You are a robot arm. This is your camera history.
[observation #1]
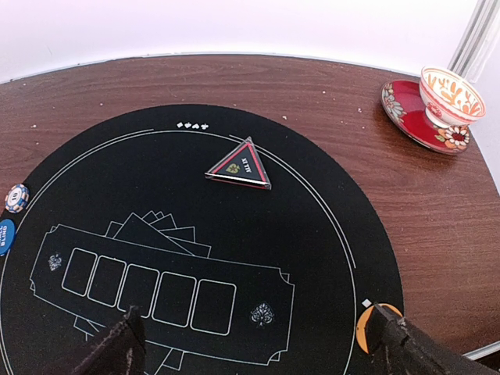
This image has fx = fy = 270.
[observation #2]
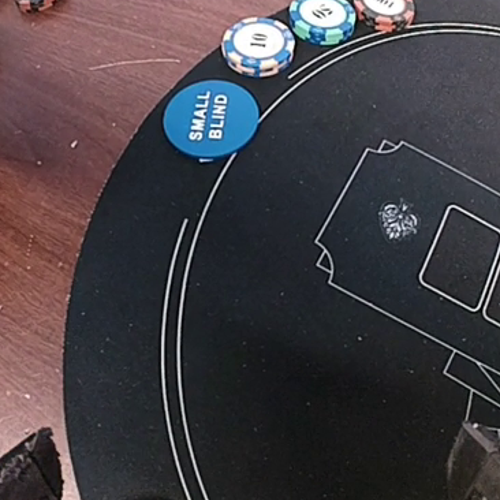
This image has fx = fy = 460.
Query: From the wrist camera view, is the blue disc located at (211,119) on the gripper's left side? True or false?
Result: True
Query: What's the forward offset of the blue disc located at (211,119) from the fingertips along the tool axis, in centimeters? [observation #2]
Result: Approximately 16.9 cm
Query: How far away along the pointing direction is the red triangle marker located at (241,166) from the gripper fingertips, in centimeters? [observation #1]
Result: Approximately 20.2 cm
